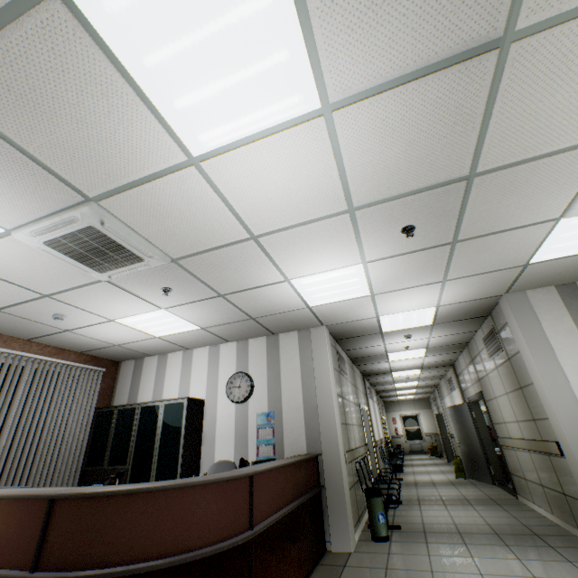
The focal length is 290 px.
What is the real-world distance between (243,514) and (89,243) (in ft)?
9.25

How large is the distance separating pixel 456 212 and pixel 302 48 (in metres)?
2.07

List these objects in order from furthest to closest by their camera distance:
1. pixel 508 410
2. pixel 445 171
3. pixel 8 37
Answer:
pixel 508 410 → pixel 445 171 → pixel 8 37

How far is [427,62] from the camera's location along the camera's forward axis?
1.64m

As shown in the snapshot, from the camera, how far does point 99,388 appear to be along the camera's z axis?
6289 mm

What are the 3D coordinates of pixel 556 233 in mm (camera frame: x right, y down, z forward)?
(2986, -619, 3223)

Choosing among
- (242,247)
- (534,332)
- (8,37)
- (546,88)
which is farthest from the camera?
(534,332)

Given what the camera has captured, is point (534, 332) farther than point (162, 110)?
Yes

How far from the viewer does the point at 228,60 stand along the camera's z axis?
157 cm

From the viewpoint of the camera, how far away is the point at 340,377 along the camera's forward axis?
612 cm

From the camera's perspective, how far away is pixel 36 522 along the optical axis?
2.01 m

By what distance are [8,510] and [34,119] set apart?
9.03 ft

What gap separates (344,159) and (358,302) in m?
2.76

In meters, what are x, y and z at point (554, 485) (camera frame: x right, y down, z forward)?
(4.04, 2.99, 4.41)

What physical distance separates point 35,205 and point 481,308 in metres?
6.28

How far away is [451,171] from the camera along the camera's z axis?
235 cm

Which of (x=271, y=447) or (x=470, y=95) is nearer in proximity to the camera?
(x=470, y=95)

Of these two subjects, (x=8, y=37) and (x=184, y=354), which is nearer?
(x=8, y=37)

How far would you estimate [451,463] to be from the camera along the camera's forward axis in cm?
1277

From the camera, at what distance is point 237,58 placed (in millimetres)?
1566

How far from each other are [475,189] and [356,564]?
451cm

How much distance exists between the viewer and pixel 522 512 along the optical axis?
521 centimetres

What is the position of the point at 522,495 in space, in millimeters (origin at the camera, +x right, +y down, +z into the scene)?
(4730, 4181, 5855)
